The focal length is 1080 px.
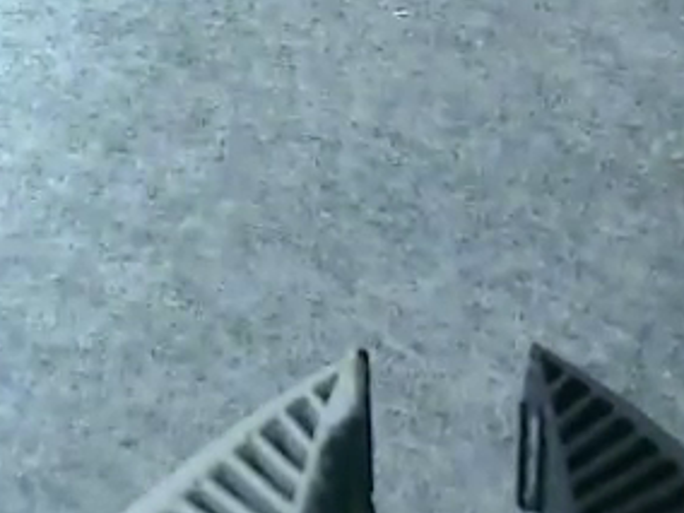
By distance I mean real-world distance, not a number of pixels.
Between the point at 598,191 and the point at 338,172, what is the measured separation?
6.9 centimetres

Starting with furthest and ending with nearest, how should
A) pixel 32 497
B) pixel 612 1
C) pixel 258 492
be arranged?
1. pixel 612 1
2. pixel 32 497
3. pixel 258 492

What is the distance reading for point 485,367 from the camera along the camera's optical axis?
0.253 m

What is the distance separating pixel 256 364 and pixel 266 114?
0.073 meters

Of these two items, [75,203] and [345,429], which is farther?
[75,203]

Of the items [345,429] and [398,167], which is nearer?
[345,429]

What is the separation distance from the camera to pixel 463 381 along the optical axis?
251 millimetres

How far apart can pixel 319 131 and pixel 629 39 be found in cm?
10.1

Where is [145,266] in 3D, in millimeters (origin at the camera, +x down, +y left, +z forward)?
(2, 45, 263)

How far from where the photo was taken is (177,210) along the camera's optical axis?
0.892 ft

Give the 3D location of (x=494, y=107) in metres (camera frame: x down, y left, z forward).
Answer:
(-0.041, -0.042, 0.297)

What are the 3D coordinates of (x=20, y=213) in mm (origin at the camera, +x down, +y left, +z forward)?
(-10, 75, 270)

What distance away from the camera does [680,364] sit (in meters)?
0.259

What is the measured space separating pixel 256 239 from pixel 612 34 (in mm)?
128

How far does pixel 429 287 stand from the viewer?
0.264 meters

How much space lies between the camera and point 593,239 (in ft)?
0.903

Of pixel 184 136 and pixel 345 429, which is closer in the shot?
pixel 345 429

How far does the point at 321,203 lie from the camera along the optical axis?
0.902 ft

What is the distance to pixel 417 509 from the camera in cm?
23.5

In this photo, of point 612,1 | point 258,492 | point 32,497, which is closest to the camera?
point 258,492

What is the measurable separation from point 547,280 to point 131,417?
0.103 metres

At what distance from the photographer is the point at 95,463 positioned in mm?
238

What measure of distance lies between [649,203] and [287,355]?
0.347 feet
